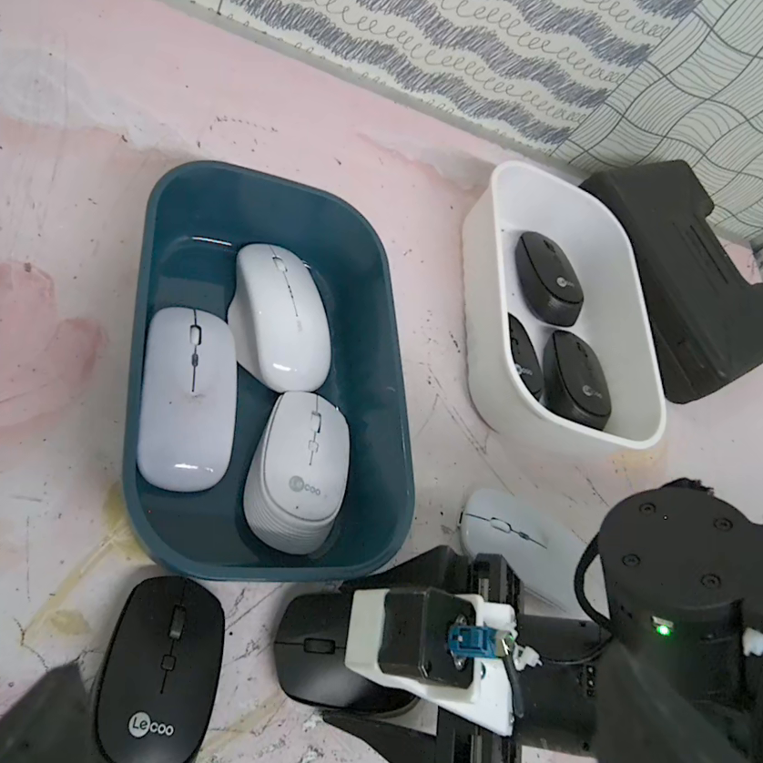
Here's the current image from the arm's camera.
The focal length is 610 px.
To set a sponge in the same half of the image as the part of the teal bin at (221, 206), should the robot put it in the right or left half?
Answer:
Left.
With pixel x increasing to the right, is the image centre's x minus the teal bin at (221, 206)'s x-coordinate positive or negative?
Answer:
Positive.
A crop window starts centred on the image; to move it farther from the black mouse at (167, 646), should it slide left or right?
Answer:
Right.
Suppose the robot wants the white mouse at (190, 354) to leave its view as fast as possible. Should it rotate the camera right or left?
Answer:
Right.
